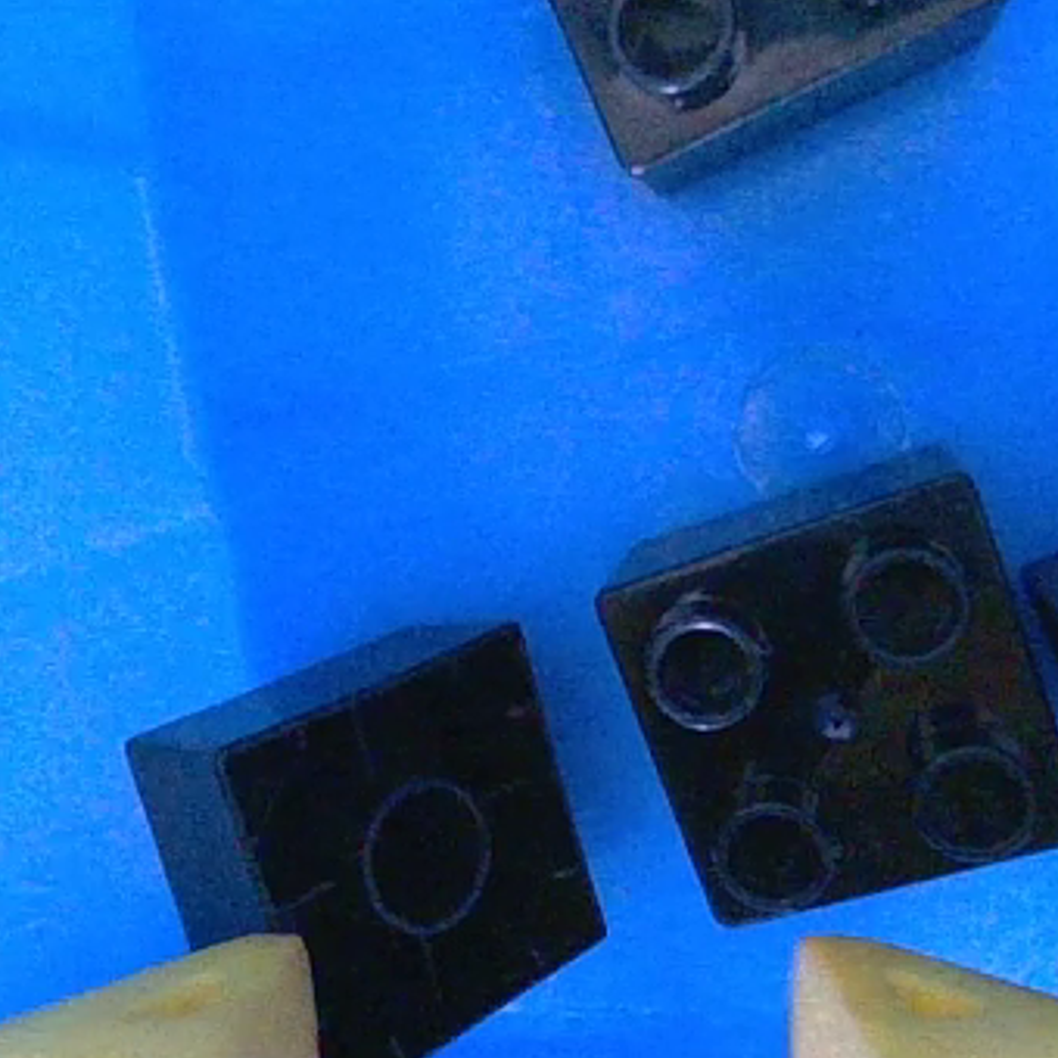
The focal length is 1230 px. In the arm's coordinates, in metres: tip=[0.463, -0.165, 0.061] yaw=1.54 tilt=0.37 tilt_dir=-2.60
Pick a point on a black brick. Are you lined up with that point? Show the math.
Black brick: at (368, 847)
Where the gripper would land: (593, 892)
Gap right in the image ≈ -0.016 m
Gap up in the image ≈ 0.009 m
Image right, in the arm's axes = (cos(yaw), sin(yaw)) = (cos(1.54), sin(1.54)) = (0.031, 1.000)
Image up, in the arm's axes = (-sin(yaw), cos(yaw)) = (-1.000, 0.031)
Move = gap right × image right + gap up × image up = -0.016 × (0.031, 1.000) + 0.009 × (-1.000, 0.031) = (-0.009, -0.016) m
Target = tip + move = (0.463, -0.165) + (-0.009, -0.016) = (0.454, -0.181) m
Distance to move = √((-0.009)² + (-0.016)²) = 0.018 m
Lined up (within 0.02 m)? 0.018 < 0.02, so yes
